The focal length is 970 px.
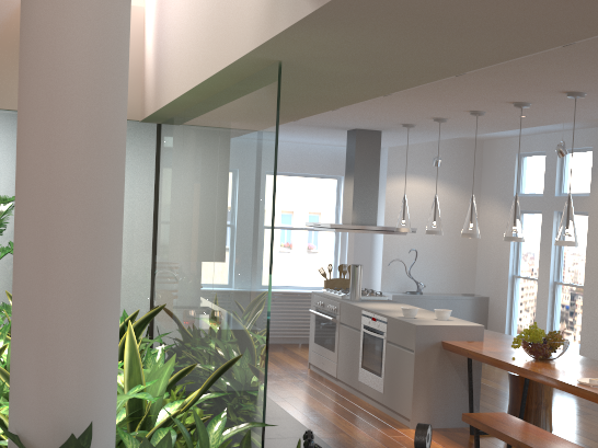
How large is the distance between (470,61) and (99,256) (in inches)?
62.5

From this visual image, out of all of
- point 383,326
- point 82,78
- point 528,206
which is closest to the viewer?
point 82,78

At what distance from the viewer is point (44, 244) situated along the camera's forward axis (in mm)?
3015

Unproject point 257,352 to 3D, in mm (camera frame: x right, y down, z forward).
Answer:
(-172, 543, 4117)

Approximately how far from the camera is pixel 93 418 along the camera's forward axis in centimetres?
307

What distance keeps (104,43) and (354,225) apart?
6634 millimetres

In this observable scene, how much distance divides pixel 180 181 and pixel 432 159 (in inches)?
251

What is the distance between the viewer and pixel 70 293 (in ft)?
9.91

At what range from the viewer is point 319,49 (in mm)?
3658

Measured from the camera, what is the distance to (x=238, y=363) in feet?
14.7

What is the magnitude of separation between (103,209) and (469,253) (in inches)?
383

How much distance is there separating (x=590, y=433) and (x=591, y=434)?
0.04 m

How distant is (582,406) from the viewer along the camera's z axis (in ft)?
28.7

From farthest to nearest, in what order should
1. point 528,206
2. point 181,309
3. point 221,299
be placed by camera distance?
point 528,206, point 181,309, point 221,299

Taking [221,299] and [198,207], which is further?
[198,207]

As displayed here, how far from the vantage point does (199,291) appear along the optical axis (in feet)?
18.1

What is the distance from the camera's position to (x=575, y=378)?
5993 millimetres

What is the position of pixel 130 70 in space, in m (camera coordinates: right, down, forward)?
(-1.21, -1.11, 7.28)

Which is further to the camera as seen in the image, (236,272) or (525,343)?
(525,343)

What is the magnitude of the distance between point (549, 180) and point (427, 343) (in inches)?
154

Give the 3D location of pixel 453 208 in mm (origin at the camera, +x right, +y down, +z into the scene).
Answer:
(1979, -198, 12317)

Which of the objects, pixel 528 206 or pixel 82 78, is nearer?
pixel 82 78

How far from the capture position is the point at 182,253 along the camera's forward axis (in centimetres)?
615
